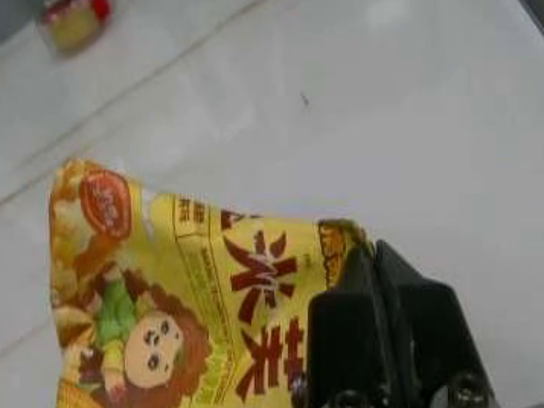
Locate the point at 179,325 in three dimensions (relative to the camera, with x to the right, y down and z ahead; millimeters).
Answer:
(-30, 30, 164)

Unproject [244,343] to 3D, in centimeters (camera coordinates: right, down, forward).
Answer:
(-0.9, 3.3, 15.7)

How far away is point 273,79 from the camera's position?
0.29 metres

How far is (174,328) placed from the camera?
0.16 m

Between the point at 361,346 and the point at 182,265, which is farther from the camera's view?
the point at 182,265

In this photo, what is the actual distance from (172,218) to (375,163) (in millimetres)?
97

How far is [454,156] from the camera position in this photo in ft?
0.64

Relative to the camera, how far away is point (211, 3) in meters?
0.40

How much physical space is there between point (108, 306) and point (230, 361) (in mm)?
44

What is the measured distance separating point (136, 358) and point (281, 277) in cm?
5.4

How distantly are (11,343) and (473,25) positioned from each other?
0.845ft

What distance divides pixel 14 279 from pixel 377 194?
20.8 centimetres

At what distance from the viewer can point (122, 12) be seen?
474mm

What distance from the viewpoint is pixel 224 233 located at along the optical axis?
0.15 metres

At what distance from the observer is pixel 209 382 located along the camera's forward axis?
0.517 ft

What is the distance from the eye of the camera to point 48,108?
415mm

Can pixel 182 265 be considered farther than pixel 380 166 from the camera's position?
No

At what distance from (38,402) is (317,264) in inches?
5.73

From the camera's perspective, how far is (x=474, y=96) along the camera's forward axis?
0.690 feet

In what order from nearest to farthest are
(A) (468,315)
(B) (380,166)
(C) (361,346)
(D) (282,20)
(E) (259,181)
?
(C) (361,346), (A) (468,315), (B) (380,166), (E) (259,181), (D) (282,20)

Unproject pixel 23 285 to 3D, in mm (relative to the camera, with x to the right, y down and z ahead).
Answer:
(-135, 34, 279)

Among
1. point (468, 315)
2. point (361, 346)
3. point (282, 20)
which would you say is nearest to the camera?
point (361, 346)

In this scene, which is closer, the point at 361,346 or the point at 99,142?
the point at 361,346
